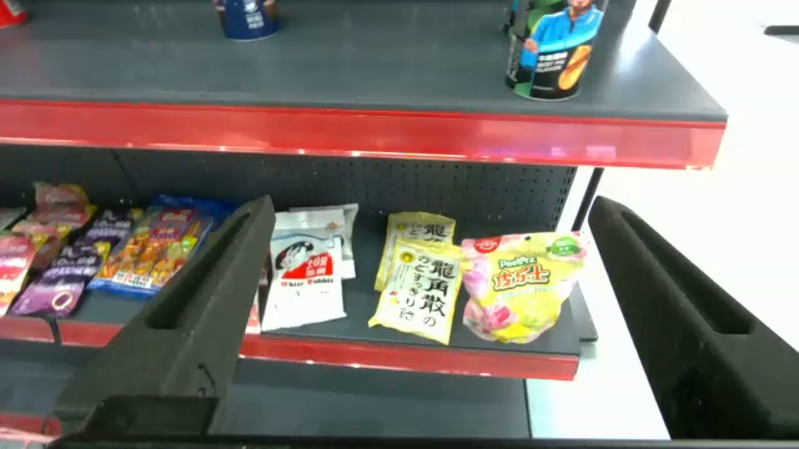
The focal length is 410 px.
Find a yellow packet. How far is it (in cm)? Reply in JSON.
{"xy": [422, 277], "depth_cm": 70.8}
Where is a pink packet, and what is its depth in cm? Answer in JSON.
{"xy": [518, 287], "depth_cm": 58.2}
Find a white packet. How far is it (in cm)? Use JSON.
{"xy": [306, 270], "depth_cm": 70.3}
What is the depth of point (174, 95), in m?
0.36
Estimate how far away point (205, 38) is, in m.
0.48
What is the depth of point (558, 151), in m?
0.34
